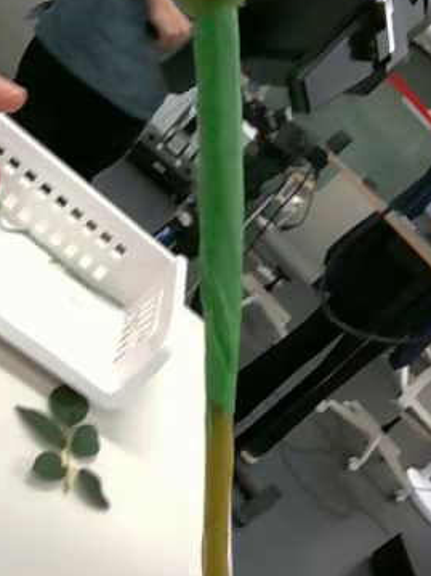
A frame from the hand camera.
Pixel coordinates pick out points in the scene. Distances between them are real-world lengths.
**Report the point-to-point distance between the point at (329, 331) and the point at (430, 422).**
1.18 meters

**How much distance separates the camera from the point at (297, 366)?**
2.54 meters

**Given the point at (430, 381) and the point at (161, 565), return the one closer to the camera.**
The point at (161, 565)

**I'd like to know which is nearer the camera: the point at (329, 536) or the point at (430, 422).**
The point at (329, 536)

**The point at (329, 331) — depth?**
2.48 meters

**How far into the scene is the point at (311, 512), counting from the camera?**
2.60 meters

